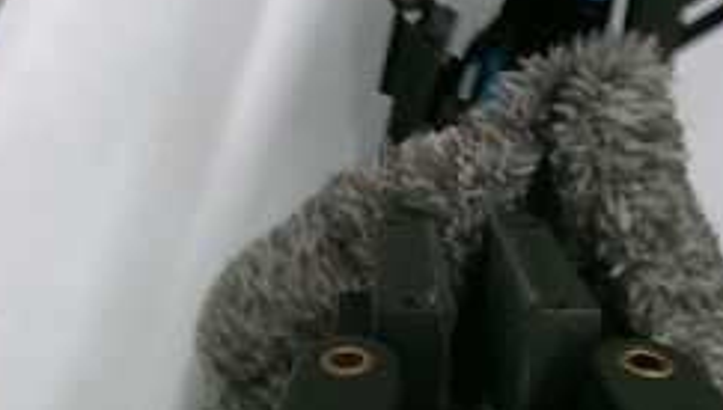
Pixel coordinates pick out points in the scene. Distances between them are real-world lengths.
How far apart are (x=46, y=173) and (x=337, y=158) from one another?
90 millimetres

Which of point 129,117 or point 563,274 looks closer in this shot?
point 563,274

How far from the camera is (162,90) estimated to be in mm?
213

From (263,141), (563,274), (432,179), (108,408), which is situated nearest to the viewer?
(563,274)

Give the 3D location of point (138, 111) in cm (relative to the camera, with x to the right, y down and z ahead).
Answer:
(-7.1, -3.0, 21.0)

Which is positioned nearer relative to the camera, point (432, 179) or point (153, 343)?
point (432, 179)

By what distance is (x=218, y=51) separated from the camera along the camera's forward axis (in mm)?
217

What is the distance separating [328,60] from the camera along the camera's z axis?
0.702 feet

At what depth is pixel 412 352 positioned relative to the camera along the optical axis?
0.08 m

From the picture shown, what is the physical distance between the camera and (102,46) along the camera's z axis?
0.22 m

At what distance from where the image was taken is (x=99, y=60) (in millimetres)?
217

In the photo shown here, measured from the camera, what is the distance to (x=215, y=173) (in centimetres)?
20.1

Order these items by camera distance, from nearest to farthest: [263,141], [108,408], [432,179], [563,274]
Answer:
[563,274] < [432,179] < [108,408] < [263,141]

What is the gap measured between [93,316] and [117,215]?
0.03 meters

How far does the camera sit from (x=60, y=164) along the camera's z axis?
20.5 centimetres

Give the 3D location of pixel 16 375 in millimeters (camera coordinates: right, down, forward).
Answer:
(-95, 47, 183)

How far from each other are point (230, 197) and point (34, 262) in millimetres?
60

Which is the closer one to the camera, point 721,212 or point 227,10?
point 721,212

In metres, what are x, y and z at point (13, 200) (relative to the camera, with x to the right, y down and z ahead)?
(-0.105, -0.001, 0.201)

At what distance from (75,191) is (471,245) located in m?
0.14

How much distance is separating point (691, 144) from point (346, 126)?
109mm

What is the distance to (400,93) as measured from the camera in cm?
15.8

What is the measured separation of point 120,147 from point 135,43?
0.04 meters
